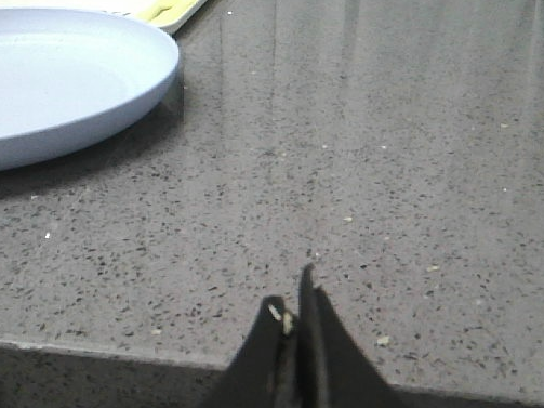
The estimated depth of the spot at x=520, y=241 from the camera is twenty-four centimetres.
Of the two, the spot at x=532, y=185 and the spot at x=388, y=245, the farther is the spot at x=532, y=185.
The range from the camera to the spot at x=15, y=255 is twenty-two centimetres.
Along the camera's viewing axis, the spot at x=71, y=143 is twenty-six centimetres out.
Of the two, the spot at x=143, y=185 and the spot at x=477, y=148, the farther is the spot at x=477, y=148.
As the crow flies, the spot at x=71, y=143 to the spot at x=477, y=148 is twenty-two centimetres.
